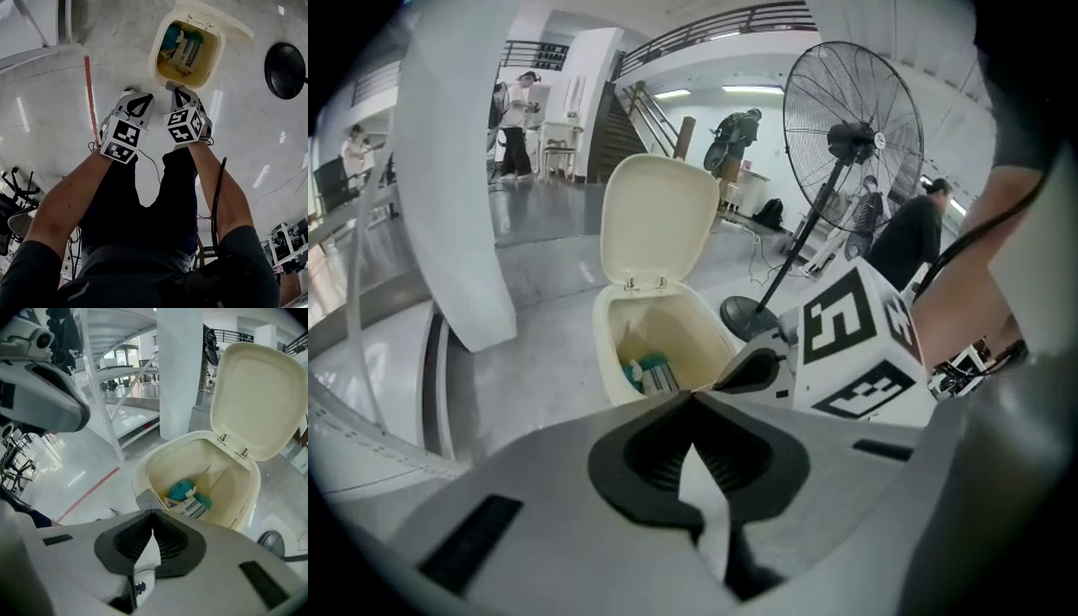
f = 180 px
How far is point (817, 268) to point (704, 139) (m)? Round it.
roughly 3.7 m
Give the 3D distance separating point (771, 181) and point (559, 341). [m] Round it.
roughly 3.8 m
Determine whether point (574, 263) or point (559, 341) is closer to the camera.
point (559, 341)
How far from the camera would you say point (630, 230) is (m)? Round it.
roughly 0.3 m
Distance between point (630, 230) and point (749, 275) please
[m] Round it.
roughly 1.5 m
